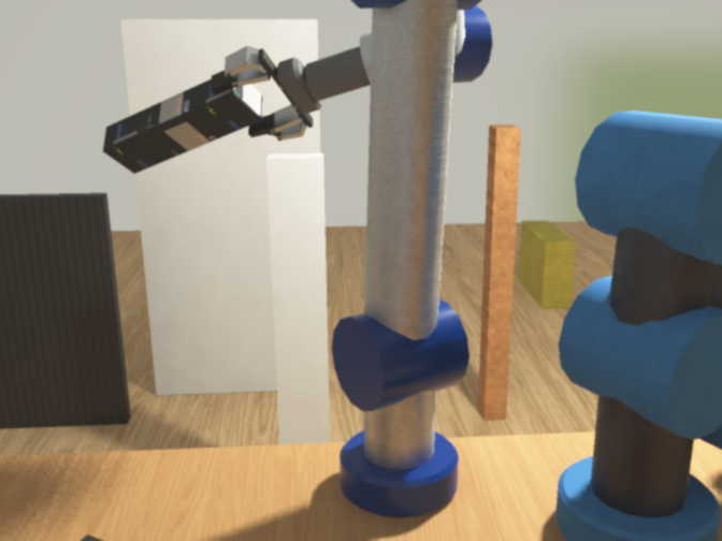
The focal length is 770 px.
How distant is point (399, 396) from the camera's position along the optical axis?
2.010 feet

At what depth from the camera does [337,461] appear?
0.724 meters

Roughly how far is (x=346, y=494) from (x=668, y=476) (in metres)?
0.261

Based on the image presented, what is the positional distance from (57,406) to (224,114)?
68.53 inches

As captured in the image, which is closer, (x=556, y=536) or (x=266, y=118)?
(x=556, y=536)

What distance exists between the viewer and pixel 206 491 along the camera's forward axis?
0.679 m

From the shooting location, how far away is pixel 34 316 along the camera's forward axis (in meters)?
2.213

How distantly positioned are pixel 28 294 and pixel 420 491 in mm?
1853

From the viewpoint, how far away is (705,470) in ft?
2.295

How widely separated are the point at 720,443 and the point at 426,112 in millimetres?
331

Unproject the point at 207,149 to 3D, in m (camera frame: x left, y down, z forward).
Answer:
(0.453, -0.357, 2.288)

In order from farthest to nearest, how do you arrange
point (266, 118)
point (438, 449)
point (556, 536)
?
point (266, 118), point (438, 449), point (556, 536)

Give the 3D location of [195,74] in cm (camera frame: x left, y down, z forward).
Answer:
(47.7, -56.3, 222.3)

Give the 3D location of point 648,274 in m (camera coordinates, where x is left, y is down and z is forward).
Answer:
(-0.199, 0.003, 0.528)

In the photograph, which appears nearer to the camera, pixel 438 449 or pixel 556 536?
pixel 556 536

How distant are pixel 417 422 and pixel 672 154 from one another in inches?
11.43

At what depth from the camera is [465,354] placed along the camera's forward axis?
0.634 m

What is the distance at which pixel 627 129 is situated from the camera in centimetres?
53.3

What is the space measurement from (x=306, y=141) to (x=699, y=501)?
184.4cm

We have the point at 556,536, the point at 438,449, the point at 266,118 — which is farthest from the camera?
the point at 266,118

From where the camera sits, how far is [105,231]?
2.153 metres

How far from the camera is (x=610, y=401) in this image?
0.571m
